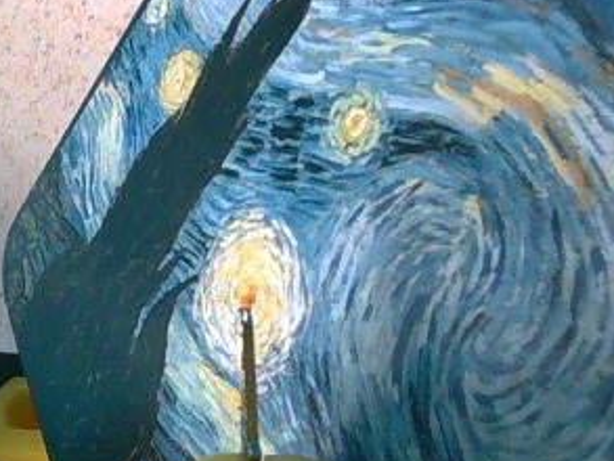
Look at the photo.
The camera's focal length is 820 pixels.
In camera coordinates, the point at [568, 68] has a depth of 8.4 centimeters.
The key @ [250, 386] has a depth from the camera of 10.8 centimeters.
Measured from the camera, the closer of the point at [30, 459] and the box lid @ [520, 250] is the box lid @ [520, 250].
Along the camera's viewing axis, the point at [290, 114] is 11.3 centimeters out.
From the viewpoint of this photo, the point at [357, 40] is 10.6 centimeters away.
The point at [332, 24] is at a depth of 10.9 centimeters.
